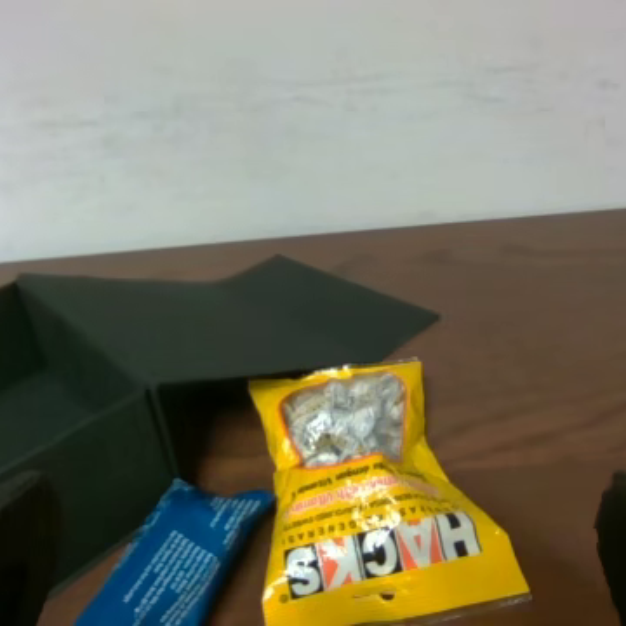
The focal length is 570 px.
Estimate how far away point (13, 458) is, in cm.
35.0
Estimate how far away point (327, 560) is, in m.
0.249
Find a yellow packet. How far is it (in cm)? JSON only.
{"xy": [390, 553], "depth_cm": 24.8}
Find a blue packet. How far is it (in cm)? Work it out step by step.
Pixel: (171, 572)
Edge pixels: (135, 533), (218, 588)
Span in the image = √((218 - 135)² + (588 - 533)²) = 100 px
Physical span ≈ 4.4 cm
Depth = focal length × physical span / span in the image = 570 × 4.4 / 100 = 25.1 cm
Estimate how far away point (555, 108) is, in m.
0.538
